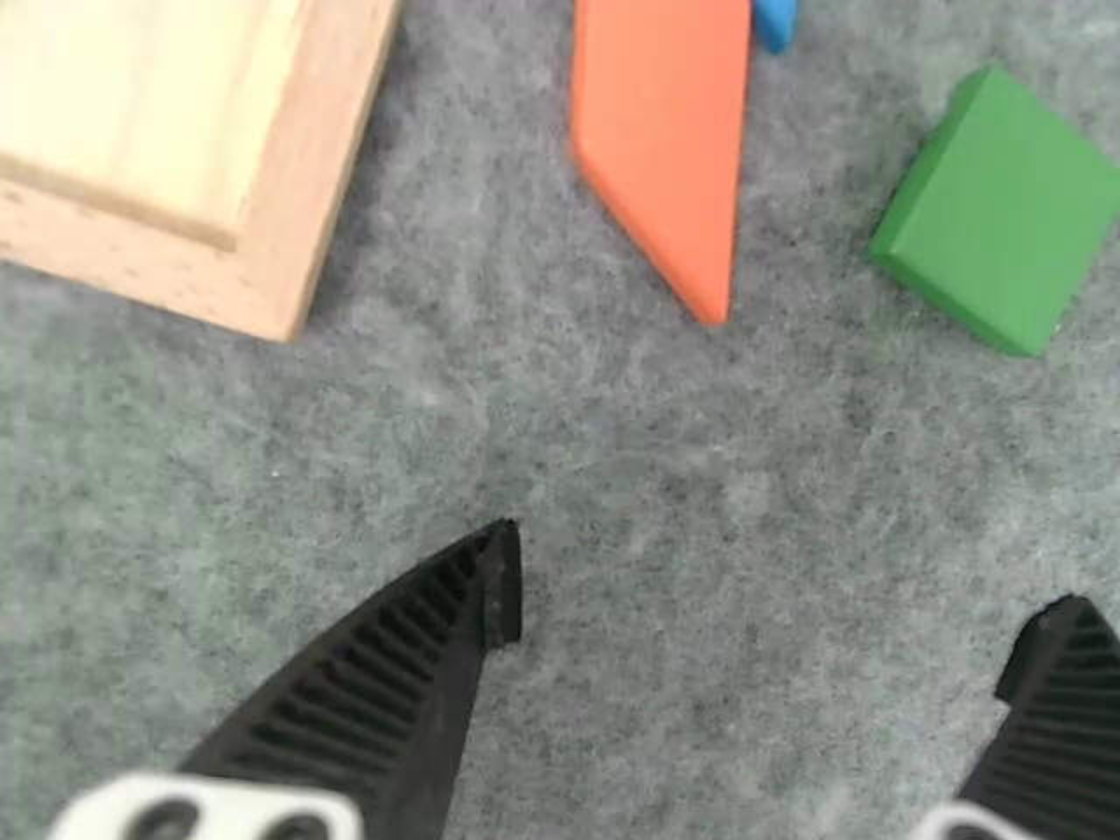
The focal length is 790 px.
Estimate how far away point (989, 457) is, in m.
0.150
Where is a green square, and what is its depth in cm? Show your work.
Pixel: (996, 202)
Endpoints: (945, 312), (1059, 117)
Apparent size = sqrt((1059 - 945)^2 + (312 - 117)^2) = 226 px
Real size: about 3.6 cm
Distance = focal length * real size / apparent size = 790 * 3.6 / 226 = 12.6 cm
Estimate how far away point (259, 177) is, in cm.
10.5
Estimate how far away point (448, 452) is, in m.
0.124
